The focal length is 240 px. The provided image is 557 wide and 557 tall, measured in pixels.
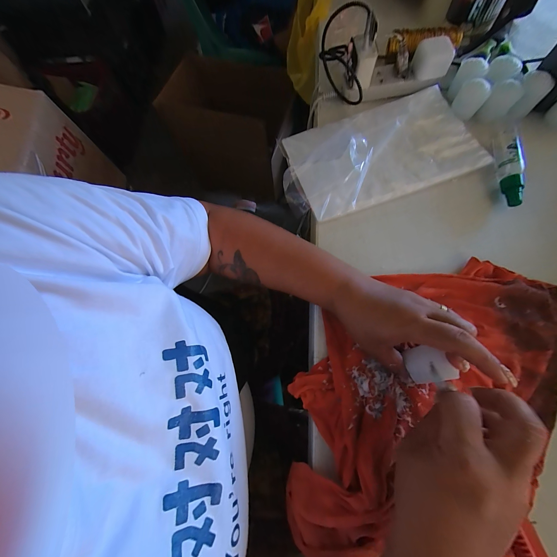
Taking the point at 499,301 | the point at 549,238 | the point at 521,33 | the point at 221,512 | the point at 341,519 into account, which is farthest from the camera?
the point at 521,33

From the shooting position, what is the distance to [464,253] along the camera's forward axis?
1.015 feet

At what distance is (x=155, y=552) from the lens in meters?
0.150

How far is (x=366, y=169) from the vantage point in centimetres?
33.7

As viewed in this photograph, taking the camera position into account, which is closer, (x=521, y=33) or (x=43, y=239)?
(x=43, y=239)

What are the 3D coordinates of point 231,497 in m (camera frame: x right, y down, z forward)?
(-0.037, 0.173, 0.191)

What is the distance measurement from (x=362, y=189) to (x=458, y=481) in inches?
12.13

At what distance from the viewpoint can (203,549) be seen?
168mm

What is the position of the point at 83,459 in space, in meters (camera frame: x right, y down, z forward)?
(-0.115, 0.107, 0.143)

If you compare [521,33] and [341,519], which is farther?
[521,33]

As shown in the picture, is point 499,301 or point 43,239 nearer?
point 43,239

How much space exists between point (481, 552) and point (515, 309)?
0.234 metres

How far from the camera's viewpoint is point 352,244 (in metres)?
0.326

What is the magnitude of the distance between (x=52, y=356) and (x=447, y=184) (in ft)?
1.504

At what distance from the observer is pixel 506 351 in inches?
10.44

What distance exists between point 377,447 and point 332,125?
1.389 feet

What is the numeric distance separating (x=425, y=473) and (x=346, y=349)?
124 mm

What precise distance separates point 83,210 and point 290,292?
20.2cm

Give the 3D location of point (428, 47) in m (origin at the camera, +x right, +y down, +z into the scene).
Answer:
(0.223, -0.344, 0.362)

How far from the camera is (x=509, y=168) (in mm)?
324

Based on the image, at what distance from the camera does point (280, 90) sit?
0.934 meters

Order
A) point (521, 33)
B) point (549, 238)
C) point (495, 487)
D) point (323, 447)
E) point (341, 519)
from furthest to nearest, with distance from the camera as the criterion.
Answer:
point (521, 33)
point (549, 238)
point (323, 447)
point (341, 519)
point (495, 487)

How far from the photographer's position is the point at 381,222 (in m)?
0.331
